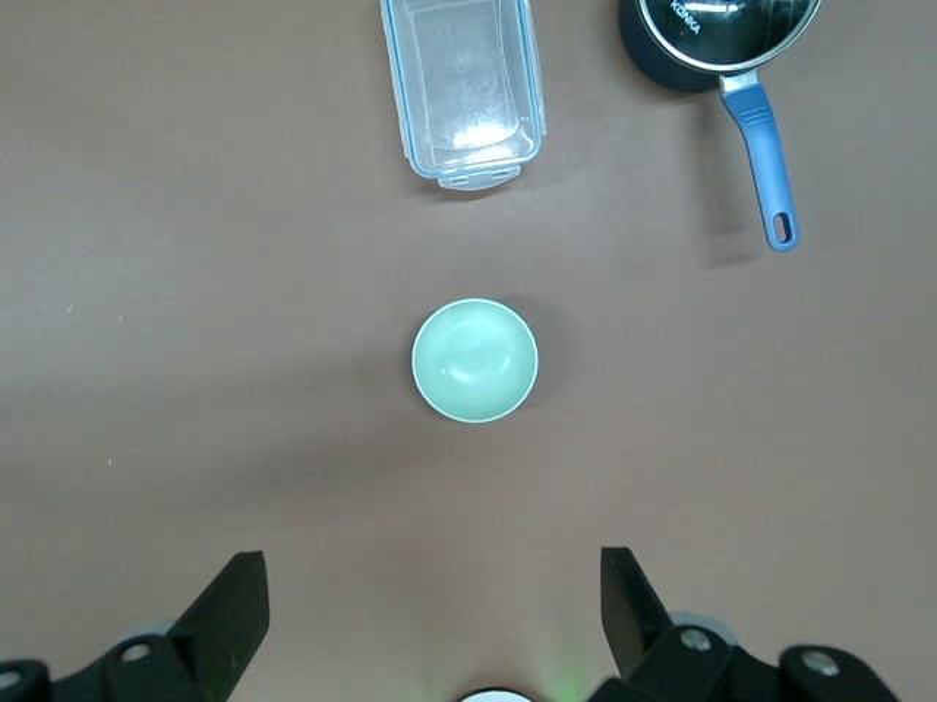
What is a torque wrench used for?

It is used to tighten bolts or nuts to a specific torque.

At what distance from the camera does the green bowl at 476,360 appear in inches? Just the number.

25.2

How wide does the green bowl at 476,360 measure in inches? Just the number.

5.4

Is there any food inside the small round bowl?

No, the bowl is empty.

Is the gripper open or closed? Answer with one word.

Open

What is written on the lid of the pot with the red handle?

The pot's handle is blue, not red, and its lid reads KONKA.

